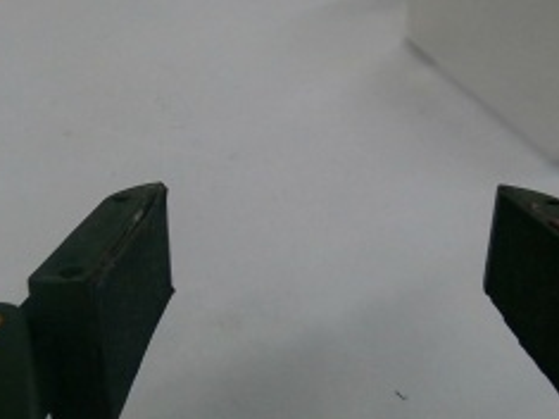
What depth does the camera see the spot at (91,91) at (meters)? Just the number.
0.263

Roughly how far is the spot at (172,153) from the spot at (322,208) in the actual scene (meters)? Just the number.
0.074

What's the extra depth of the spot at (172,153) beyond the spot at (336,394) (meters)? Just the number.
0.069

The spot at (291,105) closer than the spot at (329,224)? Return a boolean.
False

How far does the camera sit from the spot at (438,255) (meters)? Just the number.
0.196

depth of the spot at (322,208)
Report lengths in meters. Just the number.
0.212

